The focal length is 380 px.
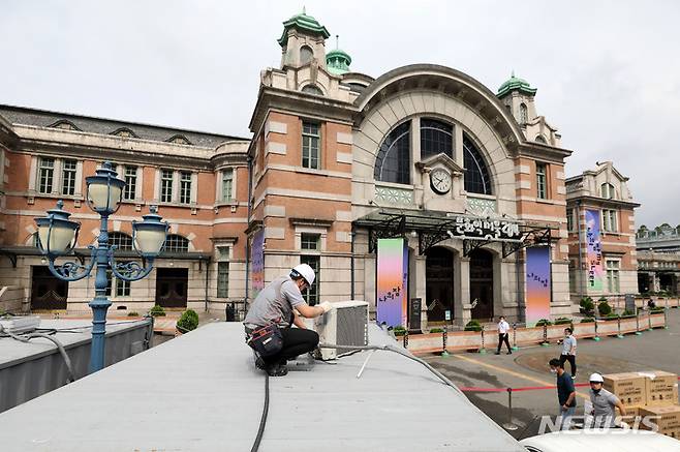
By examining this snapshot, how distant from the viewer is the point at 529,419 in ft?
28.4

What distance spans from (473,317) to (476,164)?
9.30m

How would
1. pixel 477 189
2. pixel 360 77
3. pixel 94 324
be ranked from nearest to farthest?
pixel 94 324
pixel 477 189
pixel 360 77

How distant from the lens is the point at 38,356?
5.91 meters

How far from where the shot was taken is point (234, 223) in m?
25.6

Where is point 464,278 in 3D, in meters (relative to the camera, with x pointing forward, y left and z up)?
(21.28, -7.00, -2.96)

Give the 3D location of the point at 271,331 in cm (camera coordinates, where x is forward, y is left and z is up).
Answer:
(428, 78, -119)

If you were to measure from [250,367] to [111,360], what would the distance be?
19.9ft

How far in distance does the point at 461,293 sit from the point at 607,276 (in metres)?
22.1

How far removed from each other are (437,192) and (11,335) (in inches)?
751

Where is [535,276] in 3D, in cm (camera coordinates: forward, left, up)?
(2233, -1156, -299)

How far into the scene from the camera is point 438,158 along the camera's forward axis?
70.4ft

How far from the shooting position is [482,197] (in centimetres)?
2292

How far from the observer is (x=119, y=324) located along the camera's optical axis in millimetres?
10172

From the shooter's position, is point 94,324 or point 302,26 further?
point 302,26

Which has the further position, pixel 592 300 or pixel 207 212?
pixel 592 300

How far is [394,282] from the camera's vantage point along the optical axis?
1802cm

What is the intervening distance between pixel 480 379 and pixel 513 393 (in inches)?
60.8

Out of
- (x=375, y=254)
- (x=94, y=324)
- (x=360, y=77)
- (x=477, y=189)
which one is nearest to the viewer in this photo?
(x=94, y=324)

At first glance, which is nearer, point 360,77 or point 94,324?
point 94,324

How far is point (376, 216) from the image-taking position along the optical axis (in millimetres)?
19141

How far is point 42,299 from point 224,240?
11588 mm

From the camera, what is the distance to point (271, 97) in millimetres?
17641
